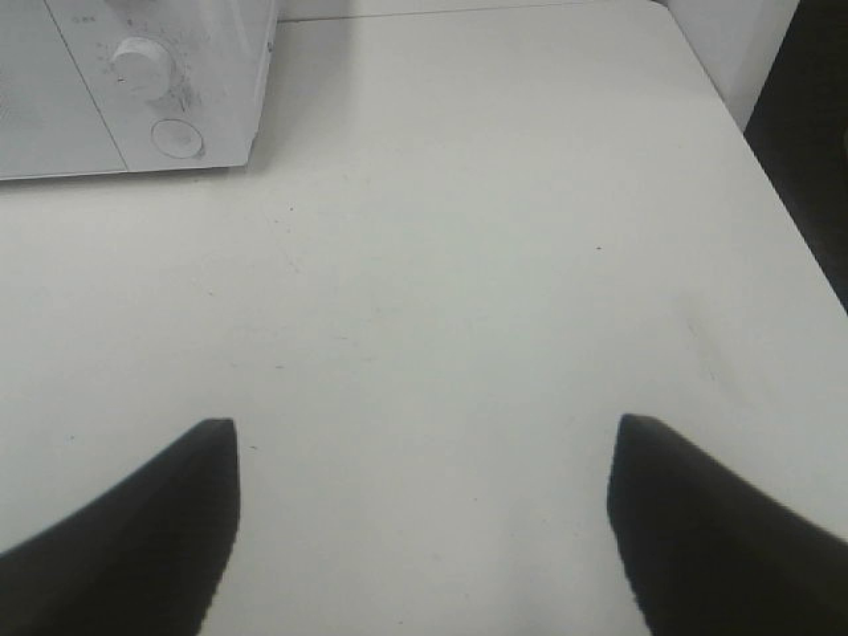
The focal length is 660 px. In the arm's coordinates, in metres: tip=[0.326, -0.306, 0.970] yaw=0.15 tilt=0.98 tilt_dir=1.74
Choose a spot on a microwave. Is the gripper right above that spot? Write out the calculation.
Microwave: pixel (115, 85)
Spot straight below the gripper: below the picture
Offset right in the picture ≈ -0.209 m
Offset up in the picture ≈ 0.337 m
Picture right, in the arm's axes = (cos(yaw), sin(yaw)) = (cos(0.15), sin(0.15)) = (0.989, 0.149)
Picture up, in the arm's axes = (-sin(yaw), cos(yaw)) = (-0.149, 0.989)
Move = offset right × picture right + offset up × picture up = -0.209 × (0.989, 0.149) + 0.337 × (-0.149, 0.989) = (-0.257, 0.302) m
Target = tip + move = (0.326, -0.306) + (-0.257, 0.302) = (0.069, -0.004) m
Distance to move = √((-0.257)² + 0.302²) = 0.397 m
Lined up (within 0.02 m)? 0.397 ≥ 0.02, so no
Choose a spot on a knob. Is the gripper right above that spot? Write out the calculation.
Knob: pixel (142, 62)
Spot straight below the gripper: below the picture
Offset right in the picture ≈ -0.178 m
Offset up in the picture ≈ 0.323 m
Picture right, in the arm's axes = (cos(yaw), sin(yaw)) = (cos(0.15), sin(0.15)) = (0.989, 0.149)
Picture up, in the arm's axes = (-sin(yaw), cos(yaw)) = (-0.149, 0.989)
Move = offset right × picture right + offset up × picture up = -0.178 × (0.989, 0.149) + 0.323 × (-0.149, 0.989) = (-0.224, 0.293) m
Target = tip + move = (0.326, -0.306) + (-0.224, 0.293) = (0.102, -0.013) m
Distance to move = √((-0.224)² + 0.293²) = 0.369 m
Lined up (within 0.02 m)? 0.369 ≥ 0.02, so no
